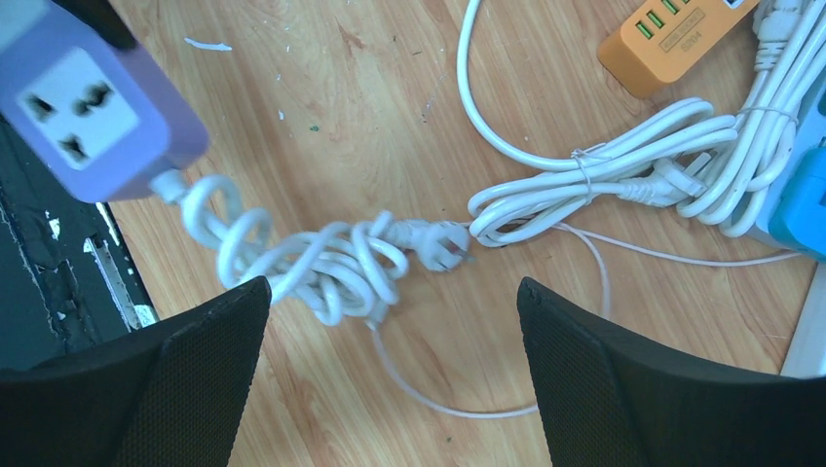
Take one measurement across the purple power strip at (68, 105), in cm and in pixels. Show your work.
True size ≈ 5.5 cm
Opposite edges: (27, 141), (138, 46)
Apparent size = sqrt((138 - 27)^2 + (141 - 46)^2) = 146 px
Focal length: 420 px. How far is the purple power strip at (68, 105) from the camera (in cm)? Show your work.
Distance = focal length * true size / apparent size = 420 * 5.5 / 146 = 15.8 cm
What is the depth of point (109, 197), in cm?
16.1
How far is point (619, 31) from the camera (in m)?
0.259
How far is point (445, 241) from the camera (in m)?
0.262
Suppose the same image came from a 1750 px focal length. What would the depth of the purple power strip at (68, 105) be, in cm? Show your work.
Distance = focal length * true size / apparent size = 1750 * 5.5 / 146 = 65.9 cm
